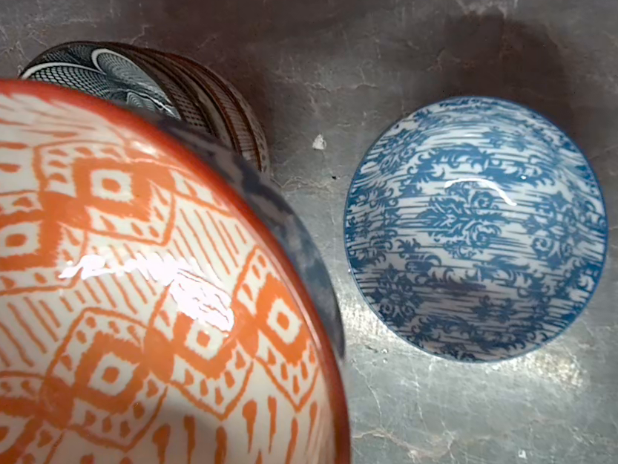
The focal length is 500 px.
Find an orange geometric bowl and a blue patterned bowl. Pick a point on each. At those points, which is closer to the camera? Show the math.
Orange geometric bowl: pixel (122, 378), depth ≈ 15.0 cm
Blue patterned bowl: pixel (478, 224), depth ≈ 27.7 cm
Comparison: 15.0 < 27.7
Closer to the camera: orange geometric bowl
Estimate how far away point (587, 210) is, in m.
0.222
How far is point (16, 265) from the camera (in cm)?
13.5
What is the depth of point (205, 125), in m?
0.213
